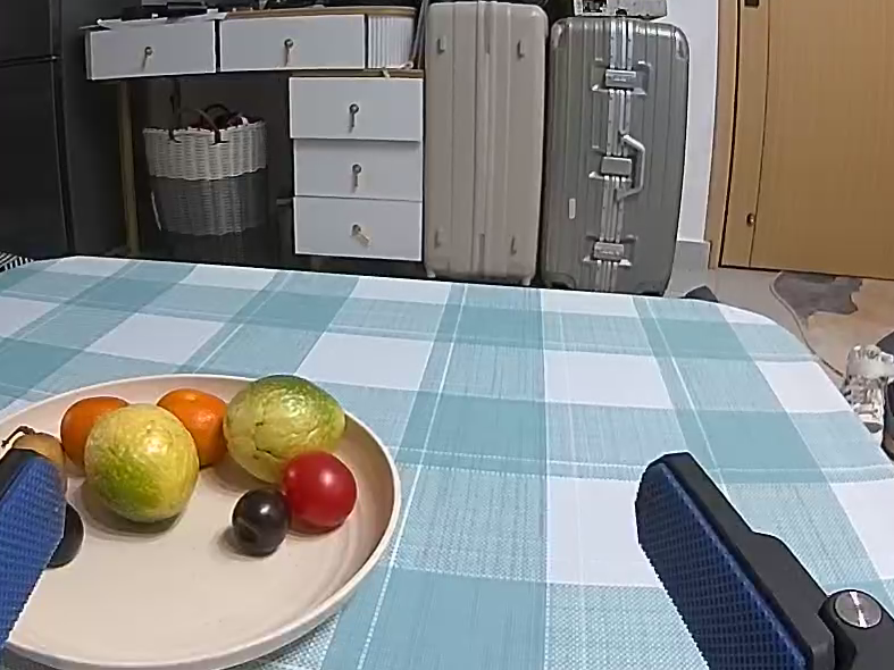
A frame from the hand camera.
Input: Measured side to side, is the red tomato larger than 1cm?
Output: yep
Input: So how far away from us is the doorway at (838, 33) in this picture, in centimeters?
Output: 175.2
